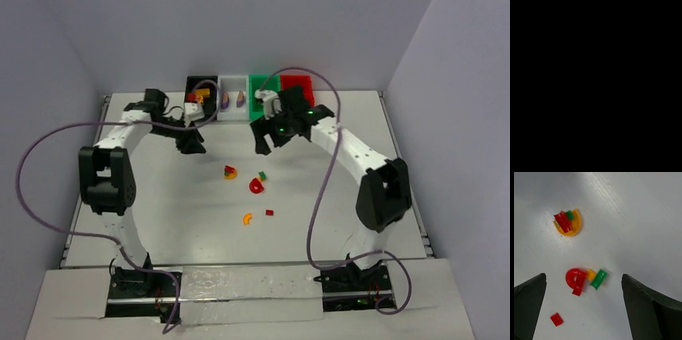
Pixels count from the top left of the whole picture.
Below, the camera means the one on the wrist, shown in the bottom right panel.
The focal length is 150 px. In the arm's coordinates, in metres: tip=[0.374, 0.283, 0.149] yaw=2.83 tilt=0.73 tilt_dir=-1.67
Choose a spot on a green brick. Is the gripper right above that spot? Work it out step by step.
Green brick: at (598, 278)
Spot straight below the gripper: (599, 256)
Offset right in the picture ≈ 0.000 m
Offset up in the picture ≈ -0.036 m
Picture right, in the arm's axes = (cos(yaw), sin(yaw)) = (cos(2.83), sin(2.83)) = (-0.952, 0.307)
Picture up, in the arm's axes = (-sin(yaw), cos(yaw)) = (-0.307, -0.952)
Move = offset right · picture right + offset up · picture up = 0.000 · (-0.952, 0.307) + (-0.036) · (-0.307, -0.952) = (0.011, 0.034) m
New position = tip + move = (0.374, 0.283) + (0.011, 0.034) = (0.385, 0.317) m
Length of the move = √(0.011² + 0.034²) = 0.036 m
Lined up (within 0.02 m)? 0.036 ≥ 0.02, so no
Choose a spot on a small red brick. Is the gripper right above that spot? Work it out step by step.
Small red brick: at (555, 319)
Spot straight below the gripper: (599, 256)
Offset right in the picture ≈ -0.089 m
Offset up in the picture ≈ -0.134 m
Picture right, in the arm's axes = (cos(yaw), sin(yaw)) = (cos(2.83), sin(2.83)) = (-0.952, 0.307)
Picture up, in the arm's axes = (-sin(yaw), cos(yaw)) = (-0.307, -0.952)
Move = offset right · picture right + offset up · picture up = -0.089 · (-0.952, 0.307) + (-0.134) · (-0.307, -0.952) = (0.126, 0.100) m
New position = tip + move = (0.374, 0.283) + (0.126, 0.100) = (0.500, 0.383) m
Length of the move = √(0.126² + 0.100²) = 0.161 m
Lined up (within 0.02 m)? 0.161 ≥ 0.02, so no
